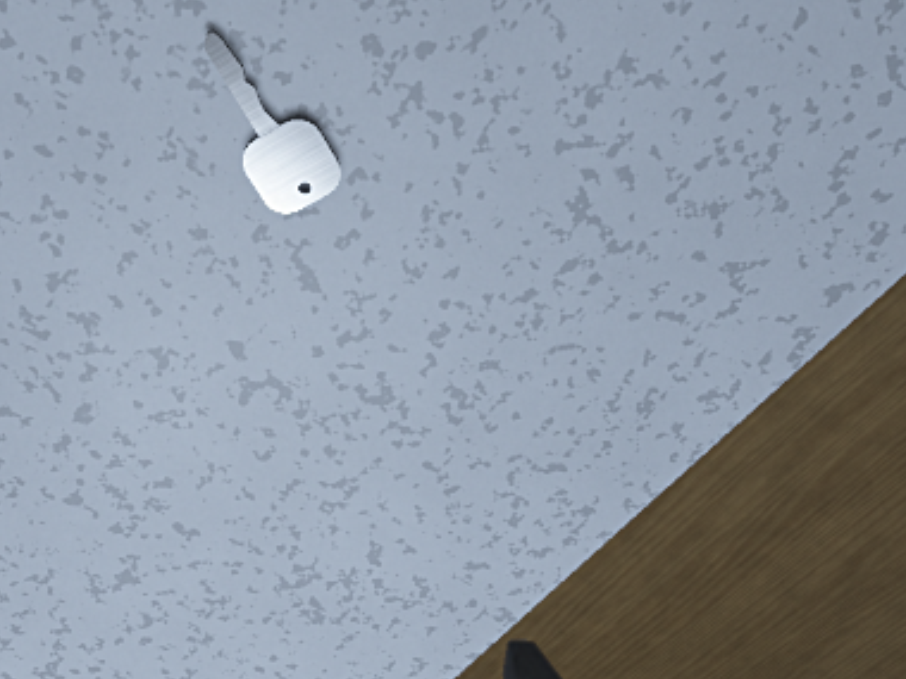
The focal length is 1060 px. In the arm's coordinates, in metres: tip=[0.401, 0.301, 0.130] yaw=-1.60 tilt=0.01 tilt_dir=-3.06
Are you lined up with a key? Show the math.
Key: pixel (277, 144)
Spot straight below the gripper: (278, 77)
Error right in the image ≈ 0.000 m
Error up in the image ≈ -0.019 m
Image right, in the arm's axes = (cos(yaw), sin(yaw)) = (cos(-1.60), sin(-1.60)) = (-0.029, -1.000)
Image up, in the arm's axes = (-sin(yaw), cos(yaw)) = (1.000, -0.029)
Move = error right * image right + error up * image up = 0.000 * (-0.029, -1.000) + (-0.019) * (1.000, -0.029) = (-0.019, 0.001) m
Goal = tip + move = (0.401, 0.301) + (-0.019, 0.001) = (0.382, 0.302) m
Length of the move = sqrt((-0.019)^2 + 0.001^2) = 0.019 m
Lined up (within 0.02 m)? 0.019 < 0.02, so yes
